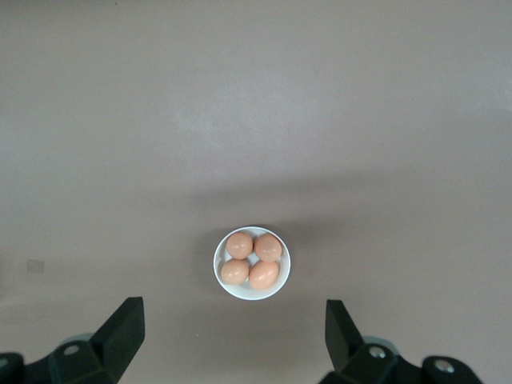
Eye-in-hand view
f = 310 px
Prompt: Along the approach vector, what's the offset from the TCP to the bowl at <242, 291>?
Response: 32.2 cm ahead.

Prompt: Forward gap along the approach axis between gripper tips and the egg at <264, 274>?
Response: Roughly 30.7 cm ahead of the tips.

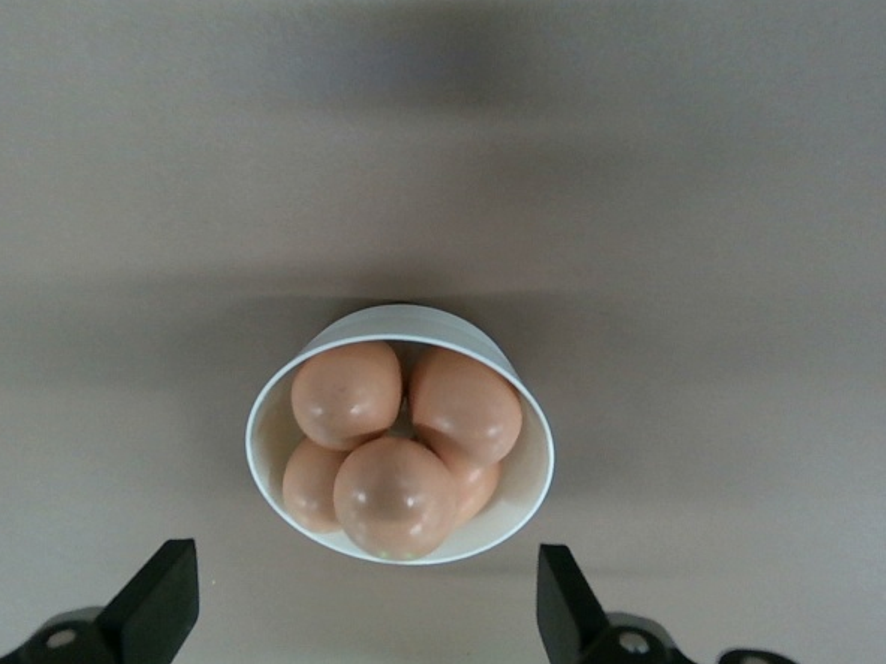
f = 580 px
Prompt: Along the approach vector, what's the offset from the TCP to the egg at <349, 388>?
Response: 4.6 cm ahead.

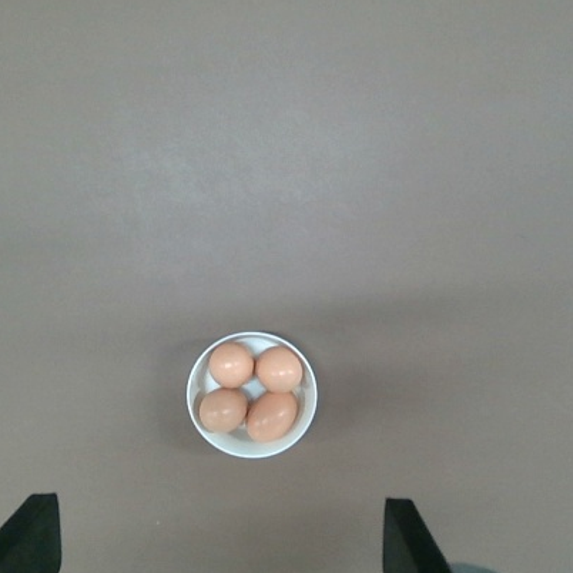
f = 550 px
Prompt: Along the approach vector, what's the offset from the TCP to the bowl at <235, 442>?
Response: 35.2 cm ahead.

